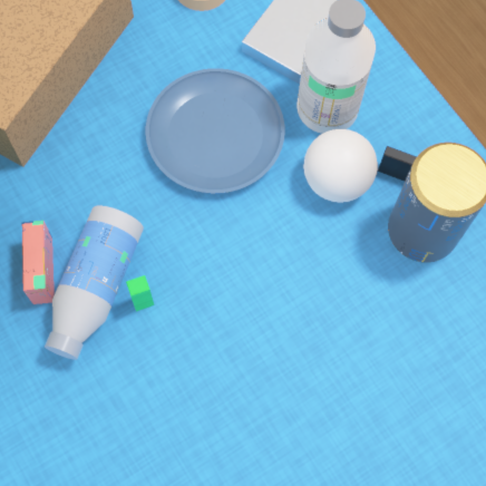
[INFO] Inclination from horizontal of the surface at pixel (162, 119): 26 deg
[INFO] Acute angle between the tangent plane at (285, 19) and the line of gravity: 90 deg
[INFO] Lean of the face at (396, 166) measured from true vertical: 0 deg
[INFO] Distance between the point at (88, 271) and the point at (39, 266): 4 centimetres
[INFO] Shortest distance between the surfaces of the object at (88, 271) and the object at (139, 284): 1 centimetre
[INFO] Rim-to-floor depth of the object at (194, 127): 1 centimetre
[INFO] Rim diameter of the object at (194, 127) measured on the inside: 13 centimetres
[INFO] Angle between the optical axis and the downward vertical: 20 deg
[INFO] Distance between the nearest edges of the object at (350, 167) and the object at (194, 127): 3 centimetres
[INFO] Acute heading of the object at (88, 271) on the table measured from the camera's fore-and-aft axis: 17 deg
